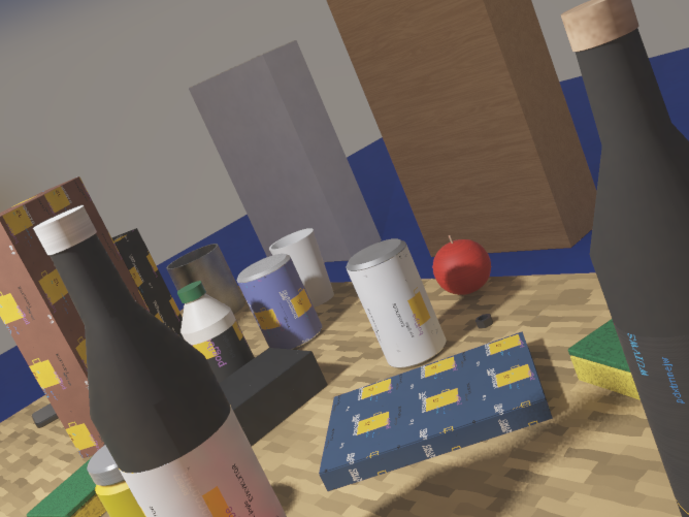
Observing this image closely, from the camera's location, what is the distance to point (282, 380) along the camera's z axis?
81.7 centimetres

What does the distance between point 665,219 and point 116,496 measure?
435 millimetres

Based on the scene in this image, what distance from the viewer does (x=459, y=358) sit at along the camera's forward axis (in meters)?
0.739

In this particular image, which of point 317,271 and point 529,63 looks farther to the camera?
point 529,63

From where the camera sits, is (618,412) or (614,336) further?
(614,336)

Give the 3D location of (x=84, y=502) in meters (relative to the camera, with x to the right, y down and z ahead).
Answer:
(-0.253, 0.237, 0.773)

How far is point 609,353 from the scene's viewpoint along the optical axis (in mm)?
609

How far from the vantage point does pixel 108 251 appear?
103.5 centimetres

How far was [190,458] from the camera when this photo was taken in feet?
1.513

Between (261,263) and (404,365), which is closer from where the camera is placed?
(404,365)

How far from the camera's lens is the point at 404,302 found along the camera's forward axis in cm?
78.3

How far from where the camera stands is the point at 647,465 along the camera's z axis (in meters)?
0.519

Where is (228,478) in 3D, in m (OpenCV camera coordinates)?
(-0.069, 0.131, 0.474)

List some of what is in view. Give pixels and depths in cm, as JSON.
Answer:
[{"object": "can", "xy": [396, 303], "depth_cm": 78.2}, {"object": "cup", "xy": [306, 263], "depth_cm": 110.4}, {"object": "bottle", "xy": [680, 289], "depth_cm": 34.8}, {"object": "mug", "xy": [208, 273], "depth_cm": 124.1}]

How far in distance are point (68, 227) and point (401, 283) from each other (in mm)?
398

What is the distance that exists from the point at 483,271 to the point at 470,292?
31 millimetres

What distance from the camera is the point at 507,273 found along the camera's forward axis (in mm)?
2672

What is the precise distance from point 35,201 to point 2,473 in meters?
0.362
